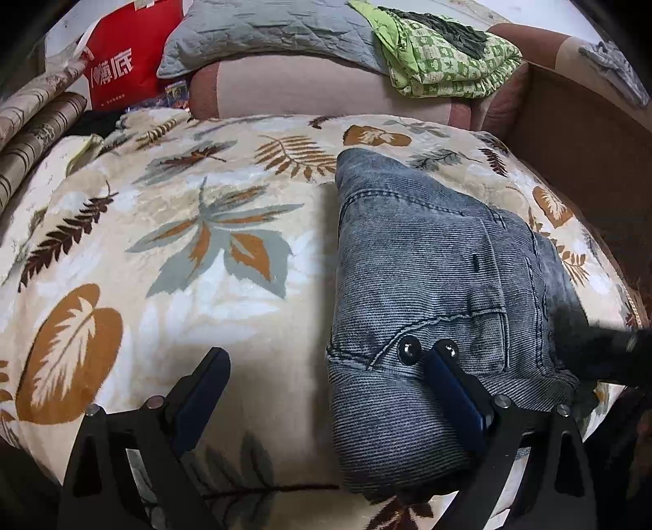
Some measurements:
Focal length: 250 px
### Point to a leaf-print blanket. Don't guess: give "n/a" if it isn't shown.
(203, 253)

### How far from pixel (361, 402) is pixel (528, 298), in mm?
118 millimeters

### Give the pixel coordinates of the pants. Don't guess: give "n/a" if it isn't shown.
(428, 277)

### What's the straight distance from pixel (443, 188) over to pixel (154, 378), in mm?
236 millimeters

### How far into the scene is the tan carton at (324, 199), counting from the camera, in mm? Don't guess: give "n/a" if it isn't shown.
n/a

